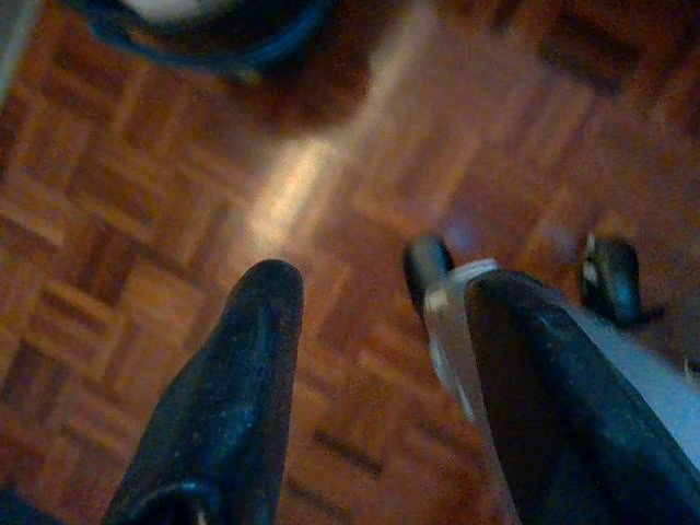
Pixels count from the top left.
distance camera to the point at (429, 114) (centimetres) ... 62.5
the point at (223, 257) distance from viewpoint (centimetres) ... 68.5
depth at the point at (539, 51) (centimetres) ... 59.7
the point at (38, 296) camera depth (centimetres) ... 72.9
